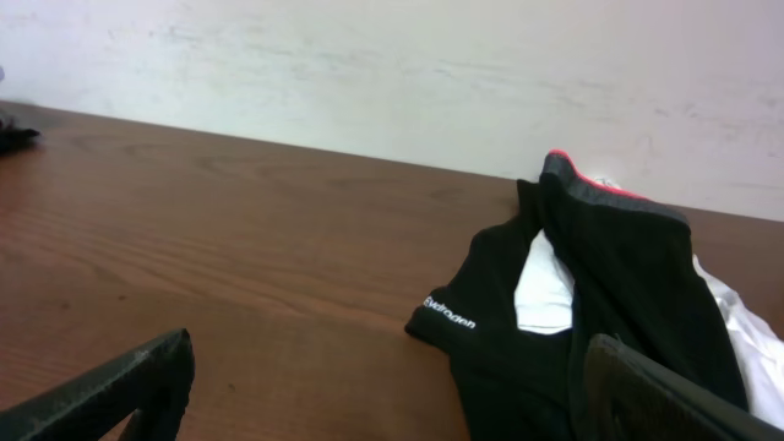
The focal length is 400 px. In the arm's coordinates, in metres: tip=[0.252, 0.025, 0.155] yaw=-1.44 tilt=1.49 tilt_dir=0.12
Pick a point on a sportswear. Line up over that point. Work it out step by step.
Sportswear: at (588, 282)
Where the gripper would land: below the image
Error right in the image ≈ 0.182 m
Error up in the image ≈ 0.210 m
Image right, in the arm's axes = (cos(yaw), sin(yaw)) = (cos(-1.44), sin(-1.44)) = (0.130, -0.991)
Image up, in the arm's axes = (-sin(yaw), cos(yaw)) = (0.991, 0.130)
Move = error right · image right + error up · image up = 0.182 · (0.130, -0.991) + 0.210 · (0.991, 0.130) = (0.232, -0.153) m
Target = tip + move = (0.252, 0.025) + (0.232, -0.153) = (0.484, -0.128) m
Distance to move = √(0.232² + (-0.153)²) = 0.278 m
Lined up already (within 0.02 m)? 0.278 ≥ 0.02, so no
